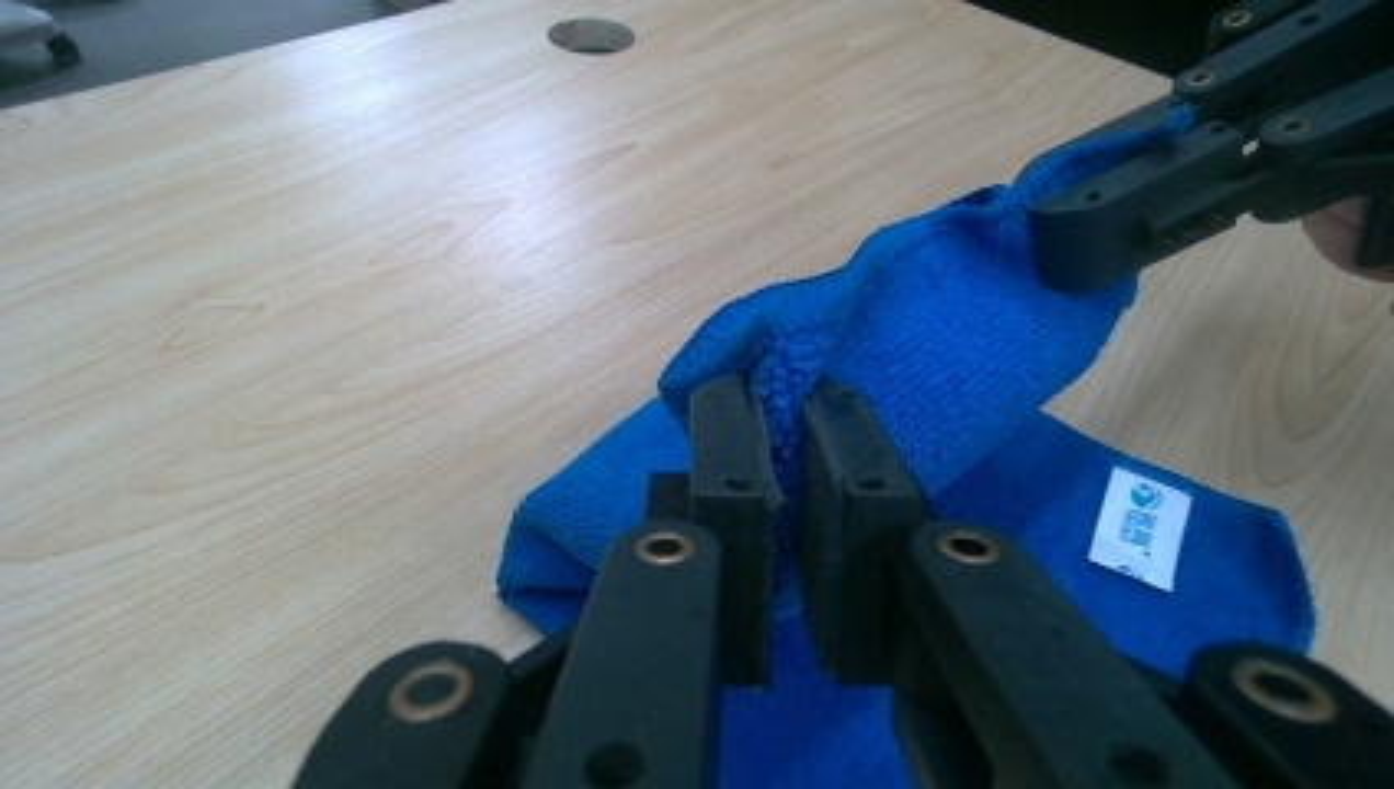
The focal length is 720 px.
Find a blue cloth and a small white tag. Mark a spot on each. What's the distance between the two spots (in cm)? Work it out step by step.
Blue cloth: at (922, 346), depth ≈ 12.0 cm
Small white tag: at (1142, 527), depth ≈ 20.4 cm
Difference across the image ≈ 10.1 cm
Depth difference = 20.4 - 12.0 = 8.4 cm
Distance = √(difference across the image² + depth difference²) = √(10.1² + 8.4²) = 13.1 cm
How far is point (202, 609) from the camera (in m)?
0.172
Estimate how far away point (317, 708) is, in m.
0.159
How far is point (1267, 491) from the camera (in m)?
0.226
